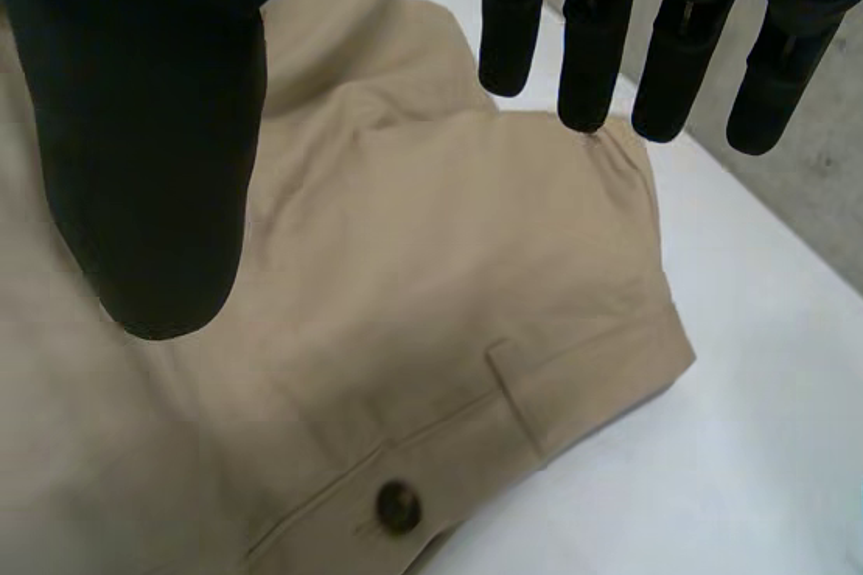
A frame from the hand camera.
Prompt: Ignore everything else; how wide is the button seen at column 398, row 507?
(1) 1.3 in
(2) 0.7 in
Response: 2

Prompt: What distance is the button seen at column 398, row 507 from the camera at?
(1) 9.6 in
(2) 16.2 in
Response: 1

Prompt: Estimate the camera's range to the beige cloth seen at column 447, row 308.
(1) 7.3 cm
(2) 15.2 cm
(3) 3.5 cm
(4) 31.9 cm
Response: 4

